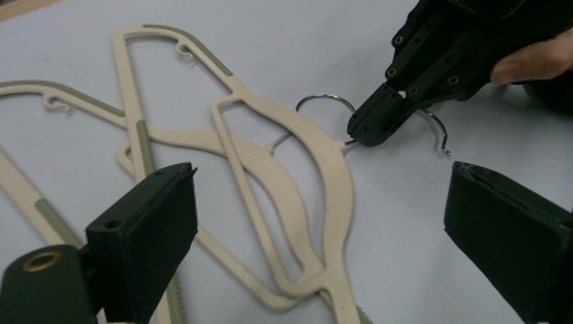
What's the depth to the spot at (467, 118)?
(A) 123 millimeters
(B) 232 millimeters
(B) 232 millimeters
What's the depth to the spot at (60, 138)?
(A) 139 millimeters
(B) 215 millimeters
(B) 215 millimeters
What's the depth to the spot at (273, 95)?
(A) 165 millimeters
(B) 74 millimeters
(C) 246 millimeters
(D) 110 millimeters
(C) 246 millimeters
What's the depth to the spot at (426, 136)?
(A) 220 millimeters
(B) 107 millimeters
(A) 220 millimeters
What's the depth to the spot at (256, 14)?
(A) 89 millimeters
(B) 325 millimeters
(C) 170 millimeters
(B) 325 millimeters
